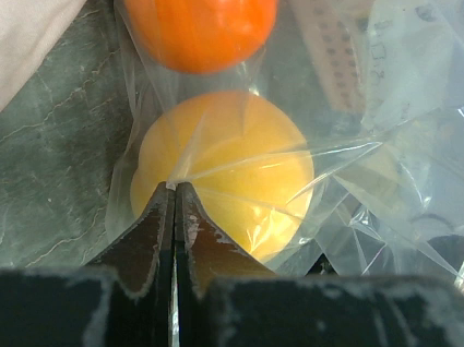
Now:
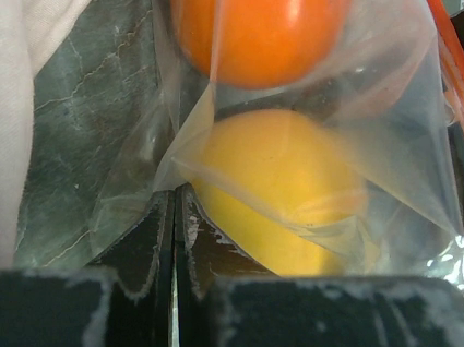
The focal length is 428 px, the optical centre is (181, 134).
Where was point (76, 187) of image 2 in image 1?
[49, 200]
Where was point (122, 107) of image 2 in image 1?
[90, 133]
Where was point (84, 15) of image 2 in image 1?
[52, 56]
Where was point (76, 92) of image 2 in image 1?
[47, 119]
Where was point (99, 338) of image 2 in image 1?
on the gripper
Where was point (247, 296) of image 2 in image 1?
on the gripper
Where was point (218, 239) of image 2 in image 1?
on the gripper
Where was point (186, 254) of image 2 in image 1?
on the gripper
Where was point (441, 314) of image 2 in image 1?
on the gripper
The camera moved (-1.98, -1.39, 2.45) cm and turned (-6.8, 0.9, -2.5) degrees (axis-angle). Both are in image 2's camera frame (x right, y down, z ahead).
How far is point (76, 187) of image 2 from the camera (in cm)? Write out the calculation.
In image 1: (49, 200)
Lens distortion: small
Corrected for the turn = (49, 200) rotated by (6.8, -0.9, 2.5) degrees = (41, 143)
Parallax in y = 143 − 187 = -44 px
Pixels from centre = 143 − 134 = 9 px
Depth = (focal length × move down − pixels from centre × move ahead) / parallax = (428 × (-1.39) − 9 × 2.45) / (-44) = (-594.92 − 22.05) / (-44) = -616.97 / (-44) = 14.0 cm
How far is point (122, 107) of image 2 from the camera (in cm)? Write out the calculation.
In image 1: (90, 133)
Lens distortion: small
Corrected for the turn = (90, 133) rotated by (6.8, -0.9, 2.5) degrees = (83, 78)
Parallax in x = 83 − 122 = -39 px
Pixels from centre = 83 − 181 = -98 px
Depth = (focal length × move right − pixels from centre × move ahead) / parallax = (428 × (-1.98) − (-98) × 2.45) / (-39) = (-847.44 − (-240.1)) / (-39) = -607.34 / (-39) = 15.6 cm
